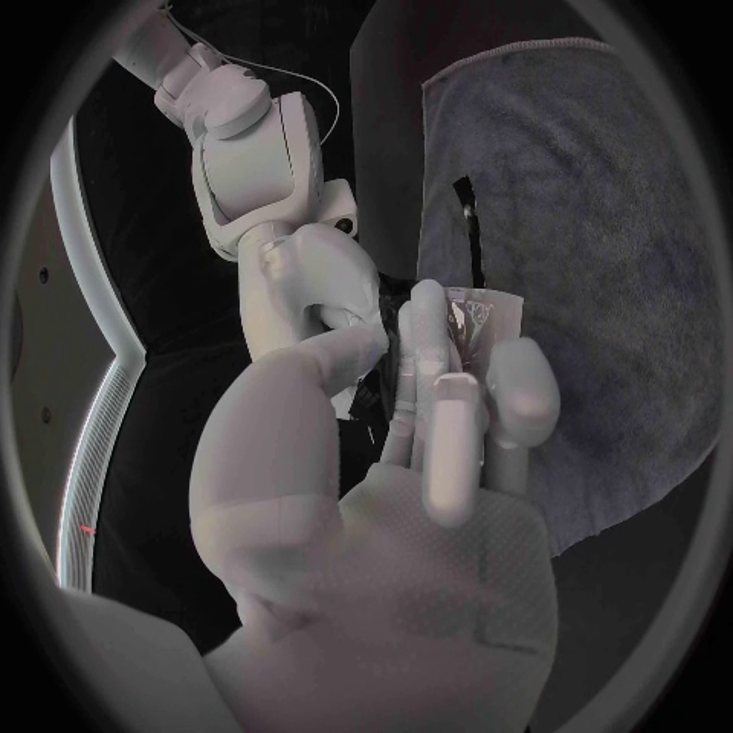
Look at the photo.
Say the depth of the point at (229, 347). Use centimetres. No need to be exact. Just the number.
101

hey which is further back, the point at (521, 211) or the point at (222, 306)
point at (222, 306)

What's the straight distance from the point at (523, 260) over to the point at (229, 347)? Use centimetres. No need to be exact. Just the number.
126

